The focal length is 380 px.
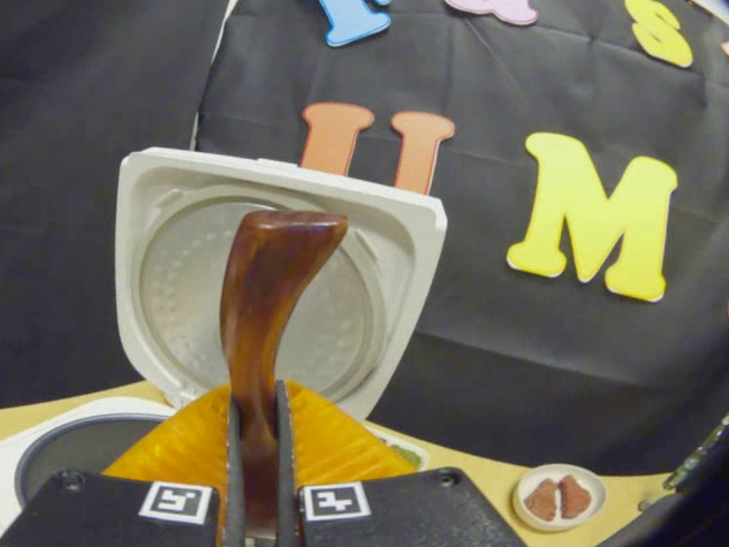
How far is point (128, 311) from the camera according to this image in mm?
210

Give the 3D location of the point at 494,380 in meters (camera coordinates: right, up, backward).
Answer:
(0.260, -0.228, -0.650)

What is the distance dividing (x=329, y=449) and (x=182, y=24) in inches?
36.08

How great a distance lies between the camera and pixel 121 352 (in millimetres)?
713

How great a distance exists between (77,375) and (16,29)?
870 millimetres

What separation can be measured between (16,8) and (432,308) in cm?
103.9

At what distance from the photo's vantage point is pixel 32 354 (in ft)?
1.730

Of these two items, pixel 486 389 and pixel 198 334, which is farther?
pixel 486 389

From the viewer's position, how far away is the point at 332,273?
19.5 cm

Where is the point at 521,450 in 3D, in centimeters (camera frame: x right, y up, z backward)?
(35.2, -40.5, -62.5)

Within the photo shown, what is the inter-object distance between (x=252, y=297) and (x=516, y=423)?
0.717 m

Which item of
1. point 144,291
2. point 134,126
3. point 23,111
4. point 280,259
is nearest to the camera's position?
point 280,259

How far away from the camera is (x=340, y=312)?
8.03 inches

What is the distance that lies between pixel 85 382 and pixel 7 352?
21.5 cm

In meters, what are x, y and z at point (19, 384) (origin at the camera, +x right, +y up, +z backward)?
(-0.706, -0.312, -0.505)

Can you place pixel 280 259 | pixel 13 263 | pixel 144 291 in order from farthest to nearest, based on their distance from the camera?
1. pixel 13 263
2. pixel 144 291
3. pixel 280 259

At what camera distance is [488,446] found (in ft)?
2.121

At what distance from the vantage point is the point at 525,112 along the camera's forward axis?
62.1 centimetres

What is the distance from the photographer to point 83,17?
0.390m

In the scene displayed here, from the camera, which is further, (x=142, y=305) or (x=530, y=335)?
(x=530, y=335)

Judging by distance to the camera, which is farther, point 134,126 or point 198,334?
point 134,126

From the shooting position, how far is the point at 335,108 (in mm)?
703

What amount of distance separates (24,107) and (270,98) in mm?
524
